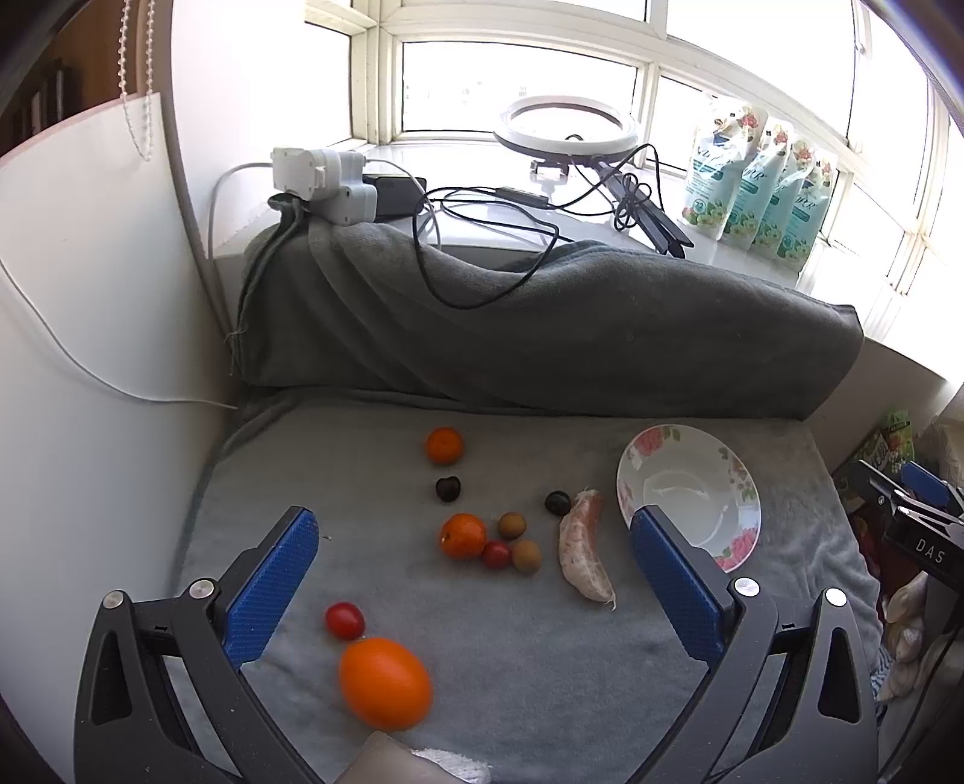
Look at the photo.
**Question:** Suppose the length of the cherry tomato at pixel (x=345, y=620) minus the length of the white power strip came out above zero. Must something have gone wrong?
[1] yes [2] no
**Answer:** [1] yes

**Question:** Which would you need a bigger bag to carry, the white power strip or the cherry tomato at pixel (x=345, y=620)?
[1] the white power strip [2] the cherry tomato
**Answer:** [1] the white power strip

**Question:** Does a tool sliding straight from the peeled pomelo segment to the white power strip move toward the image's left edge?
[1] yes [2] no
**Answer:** [1] yes

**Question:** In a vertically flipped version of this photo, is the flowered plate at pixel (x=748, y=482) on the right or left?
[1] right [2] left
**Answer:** [1] right

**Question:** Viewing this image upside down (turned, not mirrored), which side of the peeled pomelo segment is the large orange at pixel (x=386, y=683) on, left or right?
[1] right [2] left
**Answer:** [1] right

